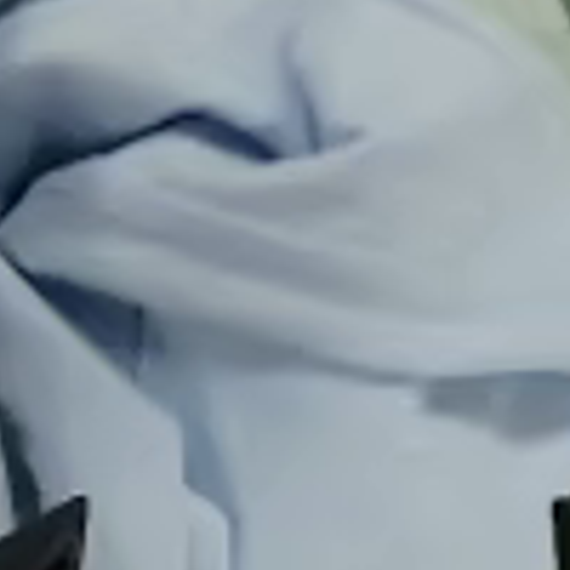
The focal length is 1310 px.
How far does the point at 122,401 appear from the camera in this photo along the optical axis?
0.287m

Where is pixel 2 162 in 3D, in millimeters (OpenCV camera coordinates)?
(-66, -29, 305)

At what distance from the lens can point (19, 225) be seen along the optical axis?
29.8cm

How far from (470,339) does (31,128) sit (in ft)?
0.367

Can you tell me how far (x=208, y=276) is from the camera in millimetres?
295

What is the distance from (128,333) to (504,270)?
3.49 inches

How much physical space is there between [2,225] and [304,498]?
9.3 cm

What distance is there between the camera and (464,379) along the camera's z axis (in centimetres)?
30.1

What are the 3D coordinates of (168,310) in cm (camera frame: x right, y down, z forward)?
(-2.6, 0.6, 29.6)

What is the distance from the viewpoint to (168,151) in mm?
296

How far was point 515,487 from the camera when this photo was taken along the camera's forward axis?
300 mm

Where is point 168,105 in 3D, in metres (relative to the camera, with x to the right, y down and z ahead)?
(-0.027, -0.041, 0.298)

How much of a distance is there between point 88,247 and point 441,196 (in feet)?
0.269

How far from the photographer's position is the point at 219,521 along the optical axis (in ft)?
0.953

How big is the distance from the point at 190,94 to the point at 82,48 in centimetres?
2.6

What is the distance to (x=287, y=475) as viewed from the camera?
0.296m

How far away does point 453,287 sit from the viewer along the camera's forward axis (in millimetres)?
302
